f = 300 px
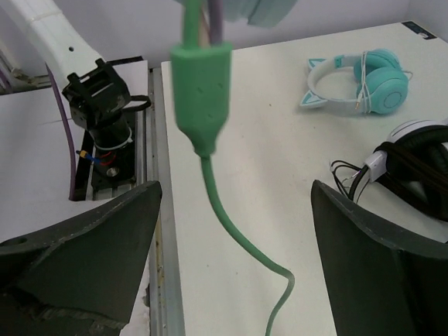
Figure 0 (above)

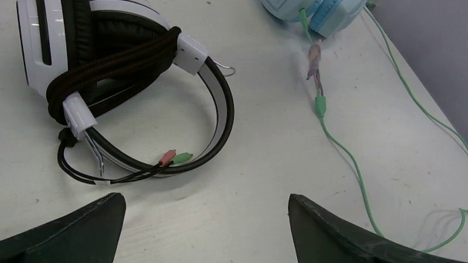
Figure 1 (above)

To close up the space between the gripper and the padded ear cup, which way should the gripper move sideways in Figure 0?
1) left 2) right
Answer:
2) right
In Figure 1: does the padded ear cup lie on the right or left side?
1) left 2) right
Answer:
1) left
